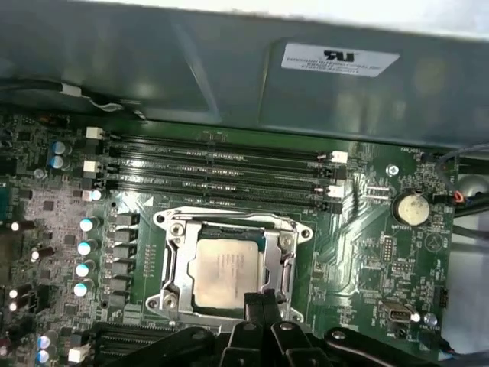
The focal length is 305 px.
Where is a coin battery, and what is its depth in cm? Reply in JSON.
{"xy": [406, 207], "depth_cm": 19.1}
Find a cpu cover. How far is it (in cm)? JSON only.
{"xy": [286, 248], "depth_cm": 19.0}
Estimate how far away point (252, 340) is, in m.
0.099
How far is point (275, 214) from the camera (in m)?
0.194
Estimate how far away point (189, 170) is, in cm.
19.5
